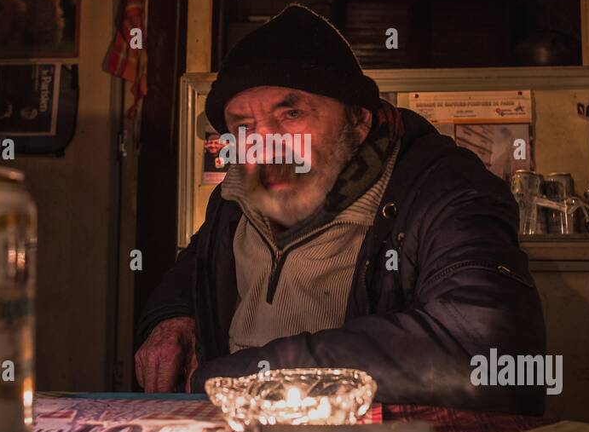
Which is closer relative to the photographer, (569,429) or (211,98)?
(569,429)

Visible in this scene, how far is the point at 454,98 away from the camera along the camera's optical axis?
2339 millimetres

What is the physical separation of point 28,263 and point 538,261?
1.82 metres

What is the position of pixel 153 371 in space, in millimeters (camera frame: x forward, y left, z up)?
(1420, 297, -328)

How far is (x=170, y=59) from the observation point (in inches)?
144

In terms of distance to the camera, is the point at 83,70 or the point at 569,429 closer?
the point at 569,429

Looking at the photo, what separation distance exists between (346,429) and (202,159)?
1.88 meters

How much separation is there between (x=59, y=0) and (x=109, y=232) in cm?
115

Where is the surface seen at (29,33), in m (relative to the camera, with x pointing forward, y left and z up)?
(3.18, 1.29, 0.88)

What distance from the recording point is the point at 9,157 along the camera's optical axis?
312 centimetres

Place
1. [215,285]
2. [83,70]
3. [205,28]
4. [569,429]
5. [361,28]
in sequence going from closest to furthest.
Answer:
[569,429] → [215,285] → [205,28] → [83,70] → [361,28]

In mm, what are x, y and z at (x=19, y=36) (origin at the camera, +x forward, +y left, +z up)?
(3170, 1332, 870)

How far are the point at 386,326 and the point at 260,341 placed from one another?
586 millimetres

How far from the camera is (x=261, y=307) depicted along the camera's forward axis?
1.61m

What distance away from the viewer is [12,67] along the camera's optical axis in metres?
3.15

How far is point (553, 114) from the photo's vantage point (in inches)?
90.6

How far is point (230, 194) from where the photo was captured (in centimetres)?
169

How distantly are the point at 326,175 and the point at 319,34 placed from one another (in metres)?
0.35

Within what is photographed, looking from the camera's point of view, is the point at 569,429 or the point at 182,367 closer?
the point at 569,429

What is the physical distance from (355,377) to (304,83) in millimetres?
961

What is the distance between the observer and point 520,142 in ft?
7.59

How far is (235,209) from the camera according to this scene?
1.82 meters

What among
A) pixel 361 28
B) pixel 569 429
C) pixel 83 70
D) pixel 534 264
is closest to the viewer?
pixel 569 429
